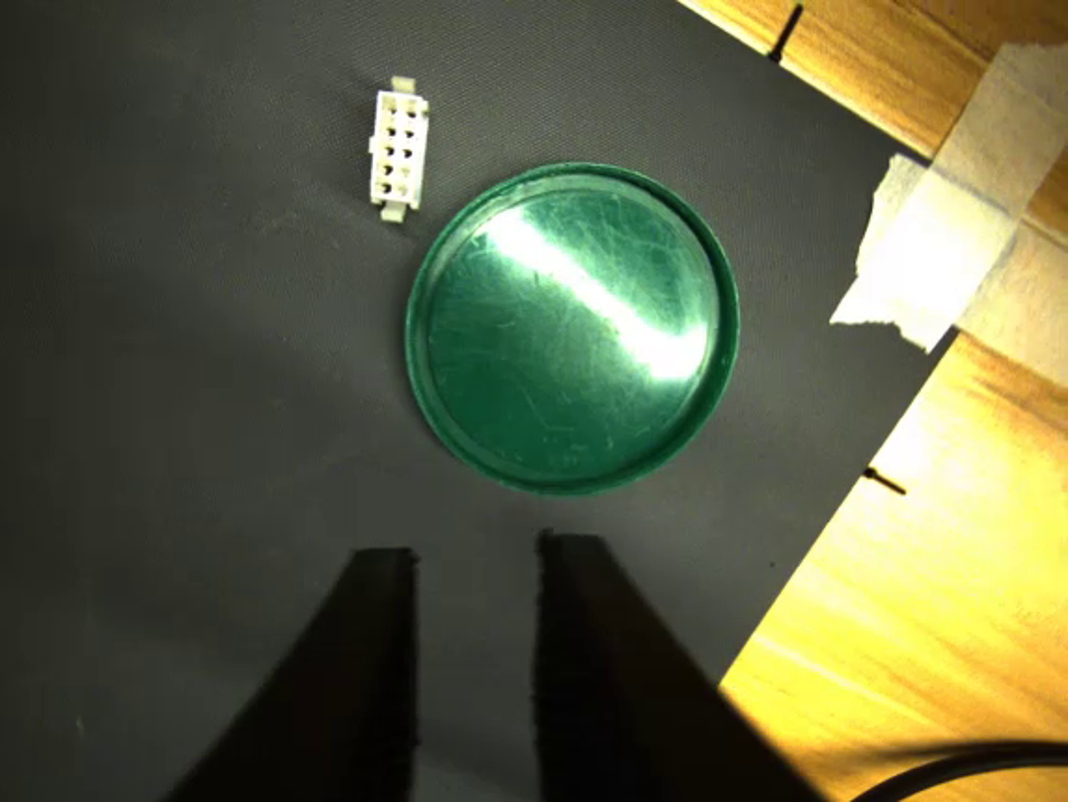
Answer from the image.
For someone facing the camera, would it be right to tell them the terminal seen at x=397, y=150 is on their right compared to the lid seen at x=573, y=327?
yes
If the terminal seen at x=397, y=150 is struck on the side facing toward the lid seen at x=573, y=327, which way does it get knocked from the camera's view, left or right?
left
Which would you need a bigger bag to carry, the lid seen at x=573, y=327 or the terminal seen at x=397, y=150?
the lid
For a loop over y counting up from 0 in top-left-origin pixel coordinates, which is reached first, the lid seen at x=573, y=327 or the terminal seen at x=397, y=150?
the terminal
